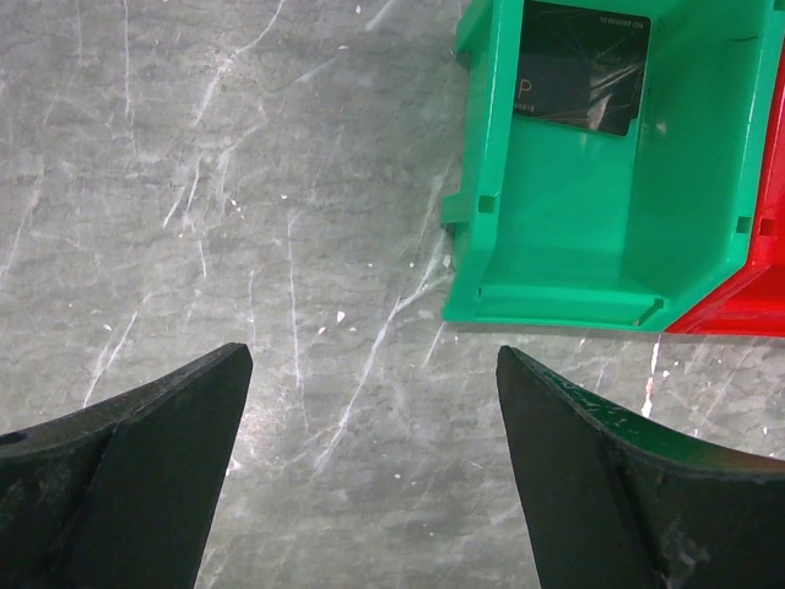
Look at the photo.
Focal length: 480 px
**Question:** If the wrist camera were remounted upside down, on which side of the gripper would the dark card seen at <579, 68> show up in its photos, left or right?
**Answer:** left

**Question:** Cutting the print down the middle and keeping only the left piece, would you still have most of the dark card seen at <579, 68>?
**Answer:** no

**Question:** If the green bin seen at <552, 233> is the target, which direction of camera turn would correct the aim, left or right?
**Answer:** right

